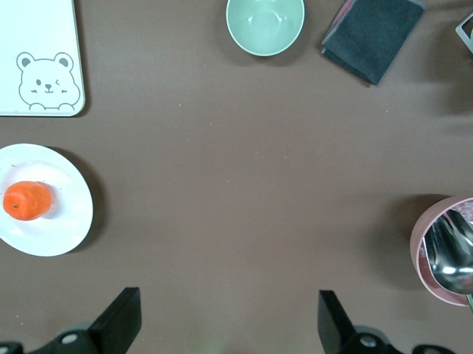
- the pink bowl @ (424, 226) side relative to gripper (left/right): Right.
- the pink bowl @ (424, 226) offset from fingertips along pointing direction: 32.0 cm.
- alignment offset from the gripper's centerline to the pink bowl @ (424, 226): 29.5 cm to the right; 4.3 cm down.
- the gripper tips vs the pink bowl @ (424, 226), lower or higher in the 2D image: Lower.
